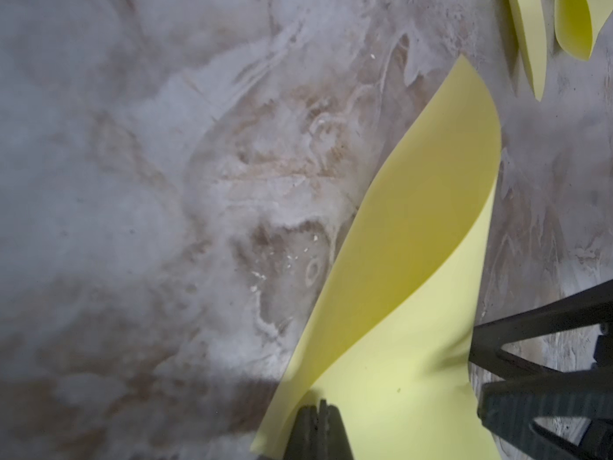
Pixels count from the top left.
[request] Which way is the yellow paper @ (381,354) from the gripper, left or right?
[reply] For the yellow paper @ (381,354), it's right.
